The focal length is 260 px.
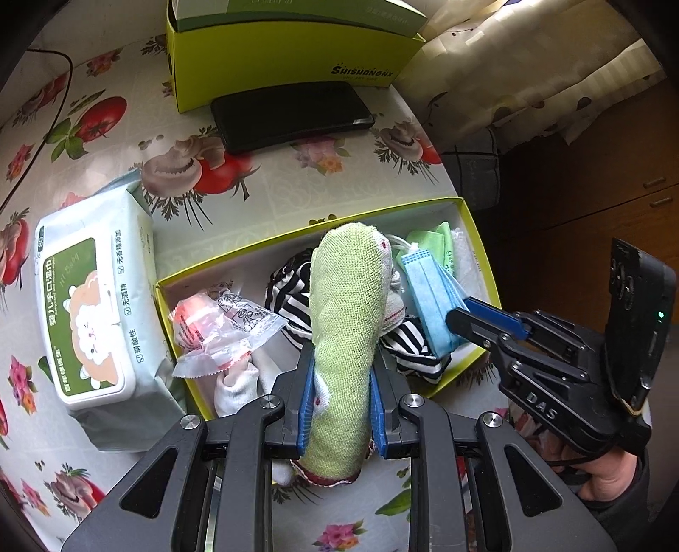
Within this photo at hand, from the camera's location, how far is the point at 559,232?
607 mm

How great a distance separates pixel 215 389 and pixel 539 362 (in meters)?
0.192

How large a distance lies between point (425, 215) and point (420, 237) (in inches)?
0.99

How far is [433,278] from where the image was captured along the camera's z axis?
0.194 m

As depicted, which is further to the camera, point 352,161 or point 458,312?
point 352,161

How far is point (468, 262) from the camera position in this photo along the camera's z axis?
0.234 metres

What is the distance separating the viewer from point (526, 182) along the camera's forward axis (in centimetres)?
62.1

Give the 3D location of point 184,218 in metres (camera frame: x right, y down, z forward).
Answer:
(-0.119, -0.051, 0.173)

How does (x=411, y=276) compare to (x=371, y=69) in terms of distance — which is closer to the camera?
(x=411, y=276)

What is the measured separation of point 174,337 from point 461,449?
0.151 metres

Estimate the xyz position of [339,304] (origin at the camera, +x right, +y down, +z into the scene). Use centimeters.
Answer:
(0.1, 0.7, 9.5)

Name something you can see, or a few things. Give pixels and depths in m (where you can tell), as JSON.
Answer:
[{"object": "green towel", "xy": [343, 340], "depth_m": 0.093}, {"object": "striped cloth", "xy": [292, 280], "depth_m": 0.172}, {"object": "yellow-green box", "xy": [298, 50]}]

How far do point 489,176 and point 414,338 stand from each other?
0.615 meters

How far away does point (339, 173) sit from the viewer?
230 millimetres

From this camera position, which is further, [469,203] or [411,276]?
[469,203]

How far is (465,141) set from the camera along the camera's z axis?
50.9 centimetres

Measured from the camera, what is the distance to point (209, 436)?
6.6 cm

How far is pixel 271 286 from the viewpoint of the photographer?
0.170 metres
